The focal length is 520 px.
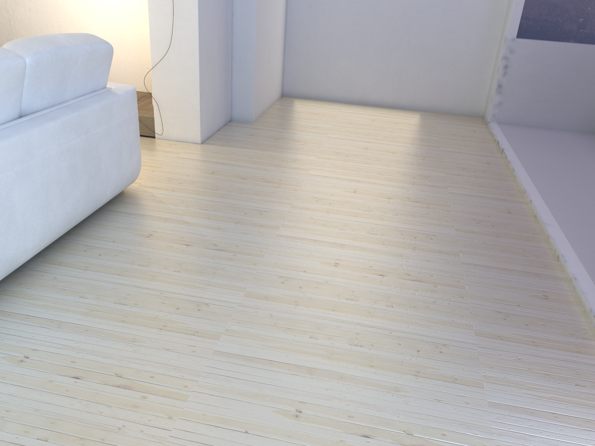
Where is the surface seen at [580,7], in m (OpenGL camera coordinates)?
(3.98, 3.04, -7.25)

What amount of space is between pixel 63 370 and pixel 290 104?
12.7 ft

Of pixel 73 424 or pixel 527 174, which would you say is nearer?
pixel 73 424

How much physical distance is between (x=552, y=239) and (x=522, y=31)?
6690 millimetres

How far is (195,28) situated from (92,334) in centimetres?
233

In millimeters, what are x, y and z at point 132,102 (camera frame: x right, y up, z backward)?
(-854, 625, -2673)

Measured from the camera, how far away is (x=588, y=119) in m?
4.63

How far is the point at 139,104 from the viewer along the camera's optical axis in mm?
4029

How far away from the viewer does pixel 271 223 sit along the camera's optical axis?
104 inches

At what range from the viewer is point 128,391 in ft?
5.12

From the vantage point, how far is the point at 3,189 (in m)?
1.84

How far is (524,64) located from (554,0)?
3.98m

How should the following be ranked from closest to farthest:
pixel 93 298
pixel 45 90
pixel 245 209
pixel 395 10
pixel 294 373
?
pixel 294 373 < pixel 93 298 < pixel 45 90 < pixel 245 209 < pixel 395 10

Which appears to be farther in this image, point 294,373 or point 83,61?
point 83,61

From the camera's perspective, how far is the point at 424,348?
1.83 m

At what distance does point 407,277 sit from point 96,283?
131 cm

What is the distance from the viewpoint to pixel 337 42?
5081mm

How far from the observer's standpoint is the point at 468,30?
4813 millimetres

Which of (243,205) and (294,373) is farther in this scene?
(243,205)

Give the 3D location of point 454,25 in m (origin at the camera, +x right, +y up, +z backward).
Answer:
(1.47, 1.84, -4.82)

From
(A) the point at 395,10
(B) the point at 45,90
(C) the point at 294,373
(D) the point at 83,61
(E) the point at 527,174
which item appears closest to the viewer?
(C) the point at 294,373

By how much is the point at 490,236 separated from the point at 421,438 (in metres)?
1.48

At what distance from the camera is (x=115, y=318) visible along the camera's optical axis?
6.14 feet
